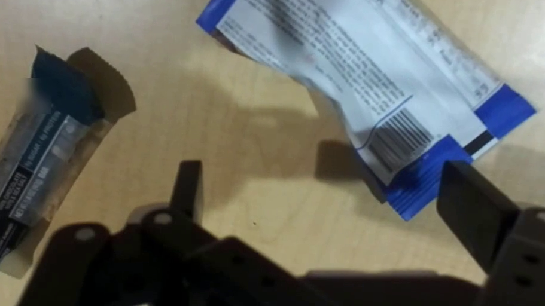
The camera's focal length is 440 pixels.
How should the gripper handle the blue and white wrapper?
It should grasp the wrapper gently so that neither the packaging nor anything inside it is crushed.
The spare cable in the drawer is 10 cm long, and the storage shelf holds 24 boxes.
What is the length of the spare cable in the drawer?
10 cm
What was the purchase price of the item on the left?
The photo does not allow me to tell what the item cost.
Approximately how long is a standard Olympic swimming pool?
A standard Olympic swimming pool is 50 metres long.
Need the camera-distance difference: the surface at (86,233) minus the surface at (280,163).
That's about -12.0 cm.
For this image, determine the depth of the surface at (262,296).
About 8.2 cm from the camera.
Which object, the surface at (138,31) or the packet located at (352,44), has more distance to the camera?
It's the surface at (138,31).
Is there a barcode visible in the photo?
Yes, a barcode is visible on one of the wrappers.
